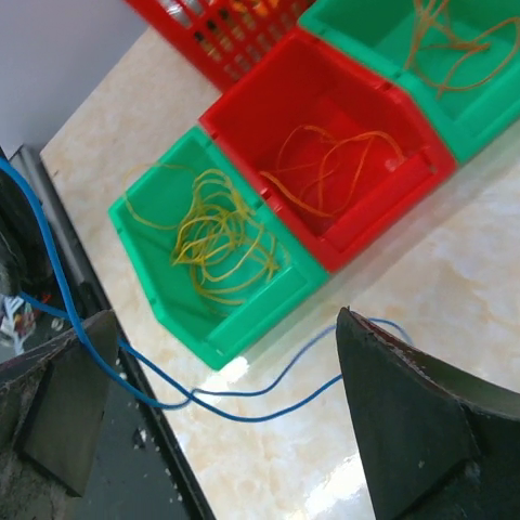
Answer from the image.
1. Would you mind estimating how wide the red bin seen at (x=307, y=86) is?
The red bin seen at (x=307, y=86): about 12.0 cm.
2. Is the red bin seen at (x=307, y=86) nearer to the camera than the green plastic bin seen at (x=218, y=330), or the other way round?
It looks like the green plastic bin is nearer.
